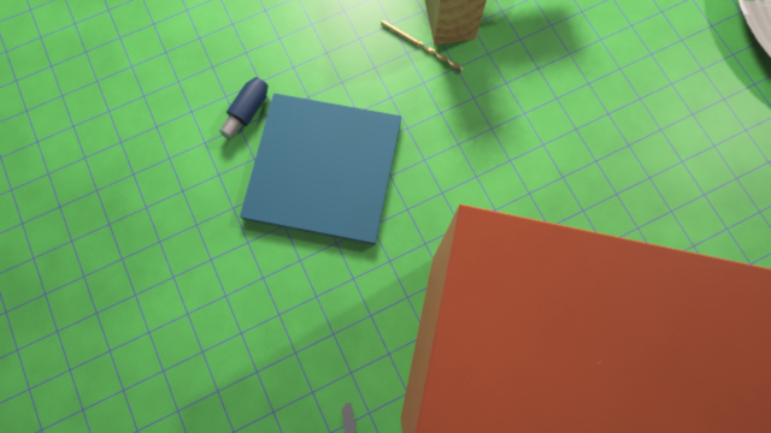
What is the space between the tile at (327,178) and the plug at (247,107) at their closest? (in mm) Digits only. 4
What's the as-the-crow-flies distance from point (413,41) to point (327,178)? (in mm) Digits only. 115
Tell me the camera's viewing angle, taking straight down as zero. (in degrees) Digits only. 14
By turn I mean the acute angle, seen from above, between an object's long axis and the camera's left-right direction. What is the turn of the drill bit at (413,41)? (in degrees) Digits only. 34
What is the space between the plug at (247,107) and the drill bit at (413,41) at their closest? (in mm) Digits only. 89
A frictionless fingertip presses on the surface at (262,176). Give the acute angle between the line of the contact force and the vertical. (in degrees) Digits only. 0
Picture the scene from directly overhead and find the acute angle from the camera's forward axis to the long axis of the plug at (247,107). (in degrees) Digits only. 31
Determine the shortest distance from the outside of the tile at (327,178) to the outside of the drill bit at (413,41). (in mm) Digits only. 52
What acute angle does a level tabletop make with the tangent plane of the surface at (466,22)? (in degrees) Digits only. 90
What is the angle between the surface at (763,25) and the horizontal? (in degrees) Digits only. 20
